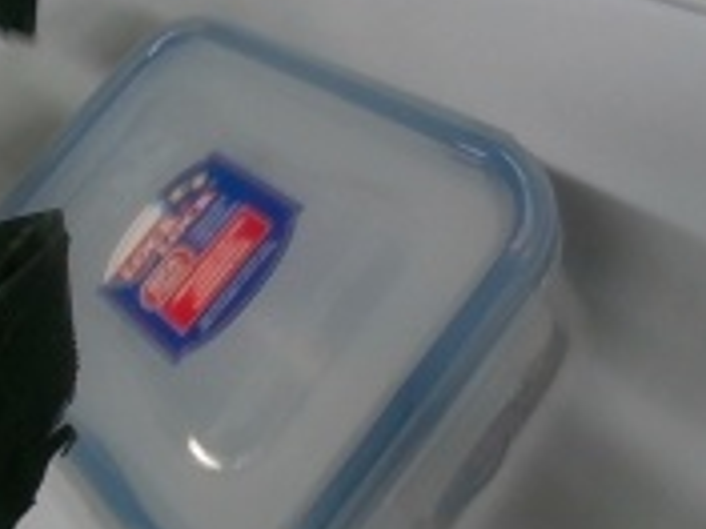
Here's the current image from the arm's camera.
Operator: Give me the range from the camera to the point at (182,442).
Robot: 148 mm
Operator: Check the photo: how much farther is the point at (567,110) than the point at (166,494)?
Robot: 62 mm
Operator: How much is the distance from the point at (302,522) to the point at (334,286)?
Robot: 39 mm
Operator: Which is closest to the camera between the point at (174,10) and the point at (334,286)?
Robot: the point at (334,286)
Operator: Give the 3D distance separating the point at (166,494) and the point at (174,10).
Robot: 203 mm
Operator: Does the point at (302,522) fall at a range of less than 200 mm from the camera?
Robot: yes
